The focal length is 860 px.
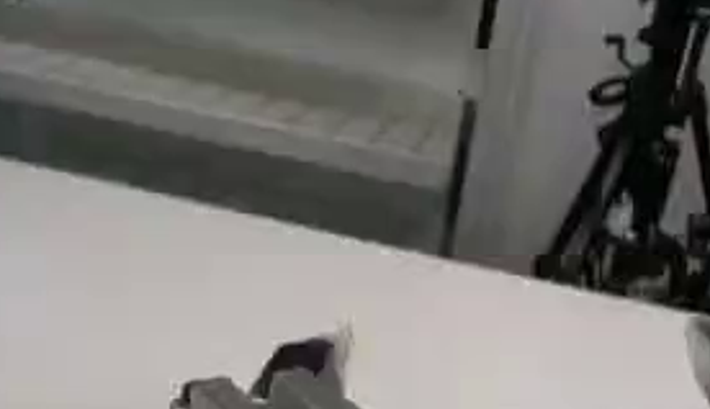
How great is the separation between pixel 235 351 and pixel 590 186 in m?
0.952

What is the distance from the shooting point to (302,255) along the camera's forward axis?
2.051ft

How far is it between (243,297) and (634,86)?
2.422 feet

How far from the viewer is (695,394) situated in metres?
0.506

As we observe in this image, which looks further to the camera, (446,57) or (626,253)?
(446,57)

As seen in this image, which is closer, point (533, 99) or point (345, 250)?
point (345, 250)

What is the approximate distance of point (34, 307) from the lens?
0.520 meters

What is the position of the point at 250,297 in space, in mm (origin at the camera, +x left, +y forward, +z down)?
(63, 562, 58)

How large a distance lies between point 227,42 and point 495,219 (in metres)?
0.555

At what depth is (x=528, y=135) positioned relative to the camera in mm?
1529

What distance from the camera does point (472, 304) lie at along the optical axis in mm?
585

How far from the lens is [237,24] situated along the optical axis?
1491 mm

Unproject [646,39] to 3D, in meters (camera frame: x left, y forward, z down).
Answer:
(-0.403, 1.125, -0.228)

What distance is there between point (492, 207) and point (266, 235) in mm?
902

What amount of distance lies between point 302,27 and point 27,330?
103.6cm

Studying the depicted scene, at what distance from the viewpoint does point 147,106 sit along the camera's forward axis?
117.0cm

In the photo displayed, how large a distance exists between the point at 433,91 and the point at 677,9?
46.8cm

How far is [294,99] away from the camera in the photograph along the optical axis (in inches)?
50.98

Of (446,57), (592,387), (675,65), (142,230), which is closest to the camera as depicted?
(592,387)

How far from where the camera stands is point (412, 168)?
3.543 ft

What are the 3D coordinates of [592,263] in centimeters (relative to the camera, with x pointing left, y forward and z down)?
(-32.9, 114.8, 8.2)

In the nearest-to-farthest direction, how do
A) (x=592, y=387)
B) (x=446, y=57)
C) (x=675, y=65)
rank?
(x=592, y=387) → (x=675, y=65) → (x=446, y=57)
